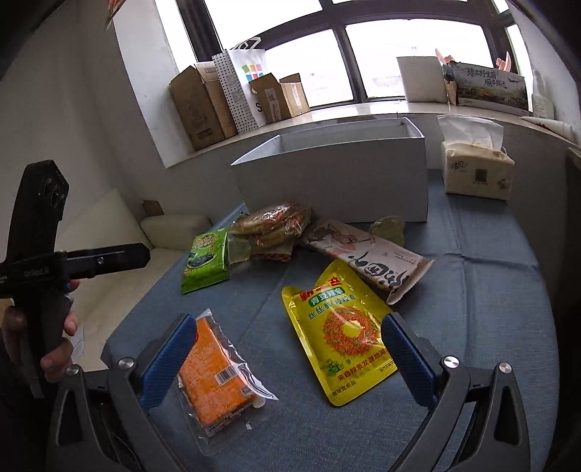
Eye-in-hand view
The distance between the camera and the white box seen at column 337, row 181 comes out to 0.285 m.
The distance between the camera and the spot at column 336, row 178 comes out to 0.282 m.
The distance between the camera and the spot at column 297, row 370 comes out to 0.173 m.
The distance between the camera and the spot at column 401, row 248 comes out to 0.214 m.
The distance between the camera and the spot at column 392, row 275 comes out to 0.189 m.
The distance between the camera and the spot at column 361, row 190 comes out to 0.280 m.
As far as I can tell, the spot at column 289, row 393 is 0.158 m from the camera.
